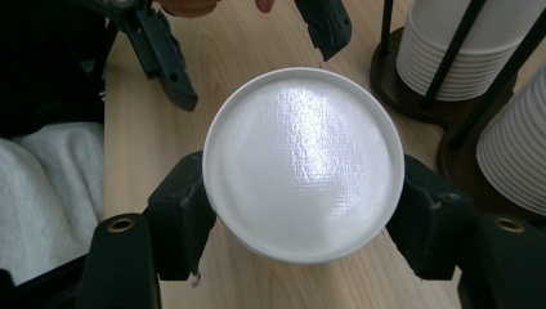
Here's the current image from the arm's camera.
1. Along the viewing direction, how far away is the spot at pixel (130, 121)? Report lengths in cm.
Roughly 28.6 cm.
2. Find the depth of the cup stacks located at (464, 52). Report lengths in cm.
Roughly 17.3 cm.
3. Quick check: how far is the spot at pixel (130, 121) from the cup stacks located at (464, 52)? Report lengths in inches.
Roughly 11.4 in.
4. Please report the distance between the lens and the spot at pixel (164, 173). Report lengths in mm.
Roughly 248 mm.
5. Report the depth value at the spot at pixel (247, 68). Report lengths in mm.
Roughly 288 mm.
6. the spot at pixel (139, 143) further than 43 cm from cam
No.
